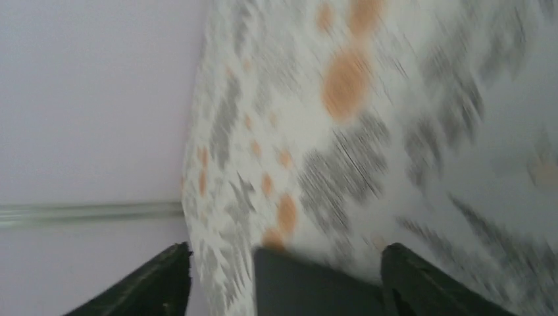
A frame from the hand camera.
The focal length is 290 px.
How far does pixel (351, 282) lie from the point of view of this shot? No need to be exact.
~15 cm.
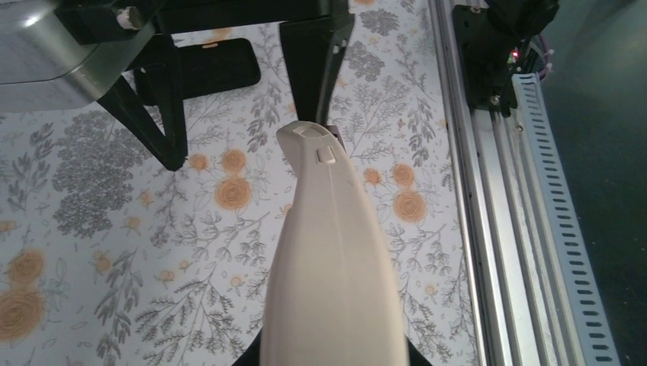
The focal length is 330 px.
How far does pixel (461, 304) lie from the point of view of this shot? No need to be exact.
~35 cm.
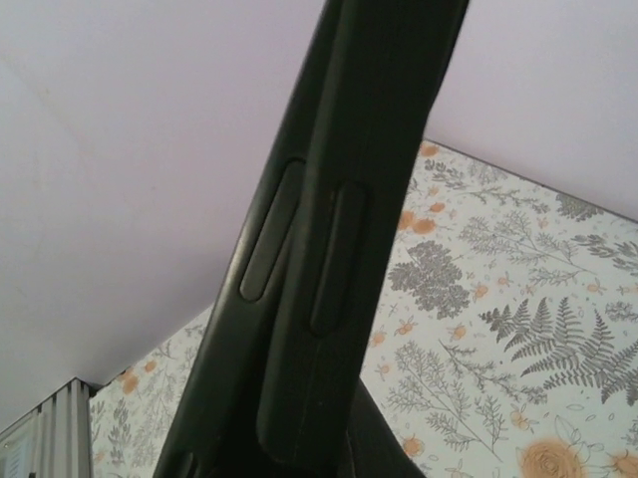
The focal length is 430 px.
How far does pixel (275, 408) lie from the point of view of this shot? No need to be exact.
~5 cm.
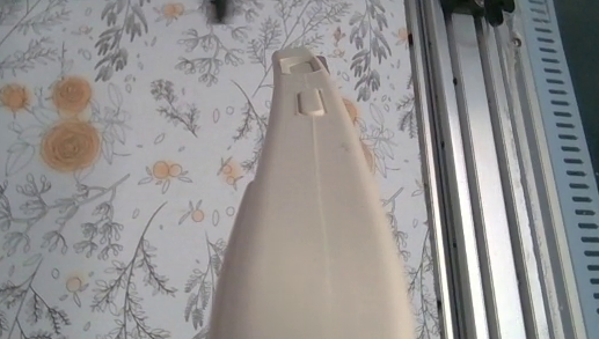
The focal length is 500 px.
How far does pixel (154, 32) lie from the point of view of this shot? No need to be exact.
~39 cm.
